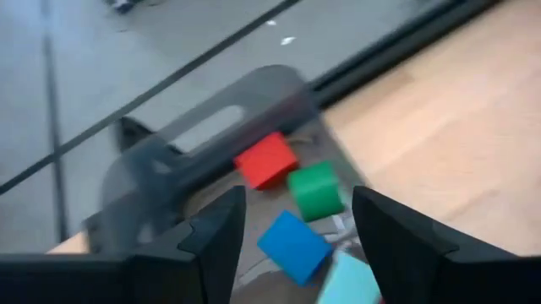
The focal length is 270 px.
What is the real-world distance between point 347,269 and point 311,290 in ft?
0.150

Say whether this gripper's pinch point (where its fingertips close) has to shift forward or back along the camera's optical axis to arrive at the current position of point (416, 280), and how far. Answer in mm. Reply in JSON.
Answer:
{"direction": "back", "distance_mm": 43}

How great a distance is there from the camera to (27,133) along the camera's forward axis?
5.617ft

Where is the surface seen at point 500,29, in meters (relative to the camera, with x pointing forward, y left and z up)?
(0.212, -0.178, 0.098)

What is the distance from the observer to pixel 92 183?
139.6cm

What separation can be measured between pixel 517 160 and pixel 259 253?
0.184 meters

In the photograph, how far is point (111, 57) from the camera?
5.794ft

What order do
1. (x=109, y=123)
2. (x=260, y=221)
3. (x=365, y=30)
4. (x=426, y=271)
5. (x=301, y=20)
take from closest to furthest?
(x=426, y=271) → (x=260, y=221) → (x=365, y=30) → (x=301, y=20) → (x=109, y=123)

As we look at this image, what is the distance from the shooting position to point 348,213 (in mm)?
195

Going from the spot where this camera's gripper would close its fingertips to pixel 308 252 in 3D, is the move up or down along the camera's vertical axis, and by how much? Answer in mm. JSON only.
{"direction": "down", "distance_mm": 41}

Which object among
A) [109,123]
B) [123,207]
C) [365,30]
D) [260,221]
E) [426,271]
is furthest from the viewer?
[109,123]

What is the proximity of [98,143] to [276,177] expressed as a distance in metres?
1.607

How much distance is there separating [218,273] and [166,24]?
6.466 ft

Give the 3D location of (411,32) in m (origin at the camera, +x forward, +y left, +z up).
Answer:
(0.213, -0.109, 0.096)

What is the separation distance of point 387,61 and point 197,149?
0.530 ft

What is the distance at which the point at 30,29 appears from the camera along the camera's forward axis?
2197mm

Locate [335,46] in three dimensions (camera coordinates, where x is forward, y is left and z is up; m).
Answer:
(1.271, -0.291, 0.502)

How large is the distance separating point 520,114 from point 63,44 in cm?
259.3

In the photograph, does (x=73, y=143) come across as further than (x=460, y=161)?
Yes

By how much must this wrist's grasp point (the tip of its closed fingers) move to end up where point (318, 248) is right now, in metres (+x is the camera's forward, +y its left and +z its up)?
(0.056, -0.018, -0.038)

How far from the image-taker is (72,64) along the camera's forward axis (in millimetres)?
1857

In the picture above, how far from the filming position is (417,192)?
0.610 feet

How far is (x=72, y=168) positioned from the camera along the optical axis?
1477mm

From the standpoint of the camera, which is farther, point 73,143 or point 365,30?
point 73,143

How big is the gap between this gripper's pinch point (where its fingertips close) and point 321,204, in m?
0.077

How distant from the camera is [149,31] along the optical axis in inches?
68.94

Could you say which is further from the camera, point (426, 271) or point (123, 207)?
point (123, 207)
